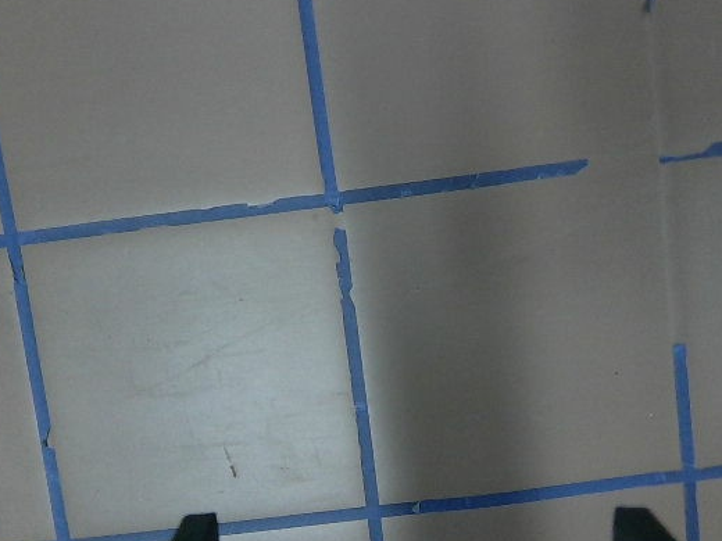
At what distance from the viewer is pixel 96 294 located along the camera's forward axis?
1.573 ft

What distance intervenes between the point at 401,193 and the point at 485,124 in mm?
78

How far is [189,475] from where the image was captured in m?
0.488

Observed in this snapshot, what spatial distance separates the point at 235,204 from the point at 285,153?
0.052m

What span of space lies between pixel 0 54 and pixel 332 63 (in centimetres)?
23.9

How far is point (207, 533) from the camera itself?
0.439ft

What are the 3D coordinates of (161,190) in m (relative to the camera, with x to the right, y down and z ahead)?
(-0.146, -0.058, 0.474)

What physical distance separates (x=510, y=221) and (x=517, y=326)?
0.257 ft

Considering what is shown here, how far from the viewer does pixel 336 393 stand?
483mm

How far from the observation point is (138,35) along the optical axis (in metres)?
0.466

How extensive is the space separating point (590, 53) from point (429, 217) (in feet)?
0.533

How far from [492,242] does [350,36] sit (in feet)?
0.589

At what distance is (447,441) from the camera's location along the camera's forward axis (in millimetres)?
485

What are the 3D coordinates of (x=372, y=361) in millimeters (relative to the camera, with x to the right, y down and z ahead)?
(9, 68, 481)

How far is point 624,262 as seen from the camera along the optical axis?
47.5cm

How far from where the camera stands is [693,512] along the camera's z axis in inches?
19.16

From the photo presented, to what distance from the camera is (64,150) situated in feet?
1.550

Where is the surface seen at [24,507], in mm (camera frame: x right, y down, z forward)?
(-260, 183, 491)
